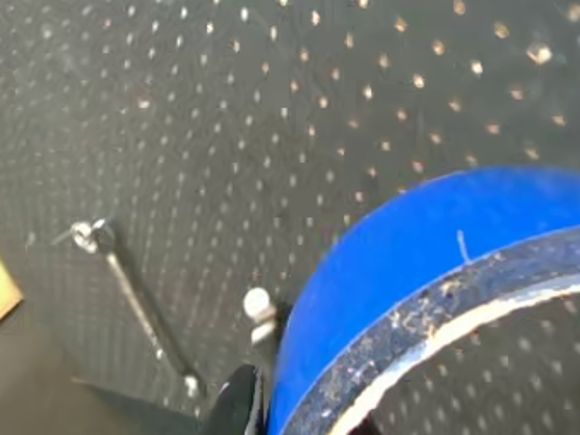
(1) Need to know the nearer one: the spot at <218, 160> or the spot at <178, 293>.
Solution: The spot at <218, 160>.
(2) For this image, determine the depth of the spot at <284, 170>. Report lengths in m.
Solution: 0.319 m.
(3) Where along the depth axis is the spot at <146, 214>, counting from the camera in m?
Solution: 0.424 m.
